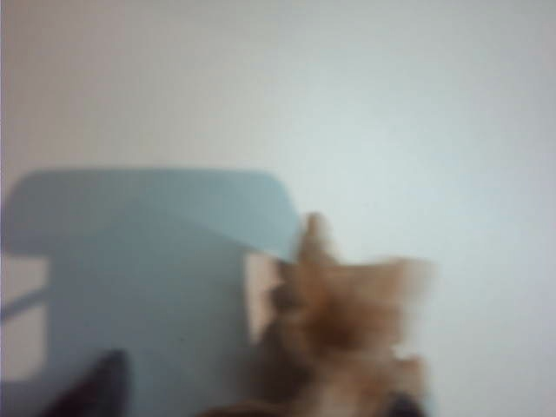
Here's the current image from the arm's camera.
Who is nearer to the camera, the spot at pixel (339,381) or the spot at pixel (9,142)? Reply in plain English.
The spot at pixel (339,381), by the look of it.
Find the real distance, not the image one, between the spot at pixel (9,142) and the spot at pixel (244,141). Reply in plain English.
6.6 cm or so.
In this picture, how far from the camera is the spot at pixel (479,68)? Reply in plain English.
Depth: 14.0 cm.
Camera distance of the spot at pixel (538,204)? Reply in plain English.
That's 13.1 cm.
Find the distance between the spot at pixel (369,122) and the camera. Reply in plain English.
Close to 13.0 cm.
